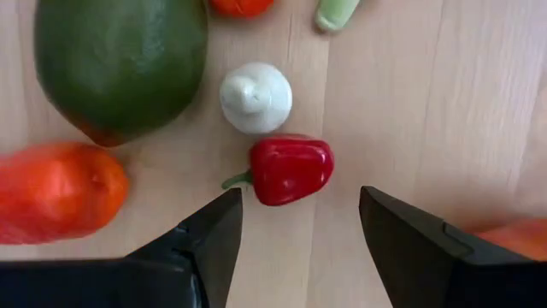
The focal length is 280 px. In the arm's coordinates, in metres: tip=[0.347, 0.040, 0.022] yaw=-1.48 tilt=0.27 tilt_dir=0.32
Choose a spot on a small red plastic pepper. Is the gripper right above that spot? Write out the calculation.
Small red plastic pepper: at (291, 168)
Spot straight below the gripper: (298, 200)
Gap right in the picture: about -0.003 m
Gap up in the picture: about 0.013 m
Picture right, in the arm's axes = (cos(yaw), sin(yaw)) = (cos(-1.48), sin(-1.48)) = (0.091, -0.996)
Picture up, in the arm's axes = (-sin(yaw), cos(yaw)) = (0.996, 0.091)
Move = gap right * picture right + gap up * picture up = -0.003 * (0.091, -0.996) + 0.013 * (0.996, 0.091) = (0.013, 0.004) m
Goal = tip + move = (0.347, 0.040) + (0.013, 0.004) = (0.360, 0.044) m
Length of the move = sqrt(0.013^2 + 0.004^2) = 0.014 m
Lined up (within 0.02 m)? 0.014 < 0.02, so yes
